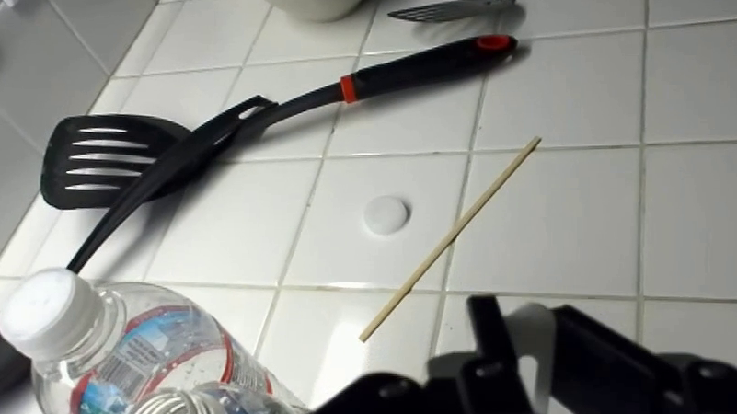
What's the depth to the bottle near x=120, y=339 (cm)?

22.2 centimeters.

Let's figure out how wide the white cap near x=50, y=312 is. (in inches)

1.0 inches.

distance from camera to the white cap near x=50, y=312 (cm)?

20.4 centimeters.

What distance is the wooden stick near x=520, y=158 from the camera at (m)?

0.445 meters.

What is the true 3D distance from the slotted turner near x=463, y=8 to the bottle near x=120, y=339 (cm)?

41.7 centimeters.

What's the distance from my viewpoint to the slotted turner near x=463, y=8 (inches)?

21.4 inches.

